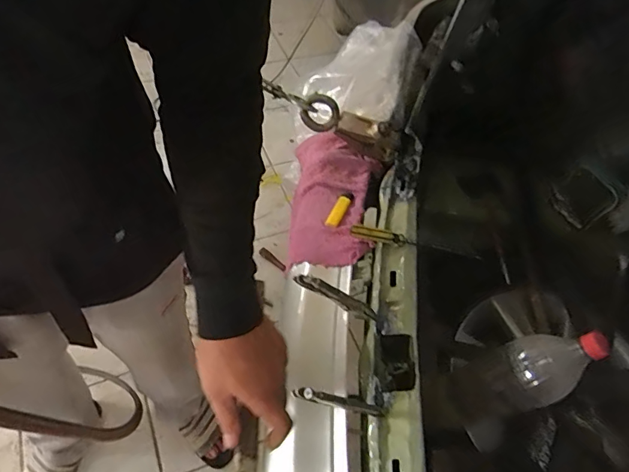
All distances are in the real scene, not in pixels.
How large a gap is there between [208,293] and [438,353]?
45.3cm

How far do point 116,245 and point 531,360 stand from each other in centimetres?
58.5

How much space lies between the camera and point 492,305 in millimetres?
970

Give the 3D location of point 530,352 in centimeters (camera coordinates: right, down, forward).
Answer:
(31.5, 17.0, 65.3)

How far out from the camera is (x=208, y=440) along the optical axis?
46.55 inches

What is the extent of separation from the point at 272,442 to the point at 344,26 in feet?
6.789

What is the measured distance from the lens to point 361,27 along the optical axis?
1.040 m

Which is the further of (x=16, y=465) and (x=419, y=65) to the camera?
(x=16, y=465)

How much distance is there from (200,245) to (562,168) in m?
0.934

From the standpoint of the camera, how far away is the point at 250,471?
448mm

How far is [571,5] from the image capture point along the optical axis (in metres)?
0.866

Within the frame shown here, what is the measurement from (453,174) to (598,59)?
0.389 meters

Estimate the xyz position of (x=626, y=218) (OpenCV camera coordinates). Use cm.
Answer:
(77.5, -4.2, 111.3)

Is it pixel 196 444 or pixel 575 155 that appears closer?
pixel 575 155

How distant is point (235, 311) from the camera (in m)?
0.406

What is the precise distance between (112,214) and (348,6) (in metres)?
1.929

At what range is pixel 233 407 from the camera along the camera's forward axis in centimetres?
43.2

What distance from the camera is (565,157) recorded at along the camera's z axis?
1.029m

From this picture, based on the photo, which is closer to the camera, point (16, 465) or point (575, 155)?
point (575, 155)

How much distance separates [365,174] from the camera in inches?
34.30

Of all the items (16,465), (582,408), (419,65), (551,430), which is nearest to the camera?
(551,430)

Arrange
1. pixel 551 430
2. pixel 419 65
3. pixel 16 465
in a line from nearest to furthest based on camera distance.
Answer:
pixel 551 430, pixel 419 65, pixel 16 465

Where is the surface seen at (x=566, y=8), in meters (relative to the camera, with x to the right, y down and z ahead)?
(0.498, -0.449, 0.883)
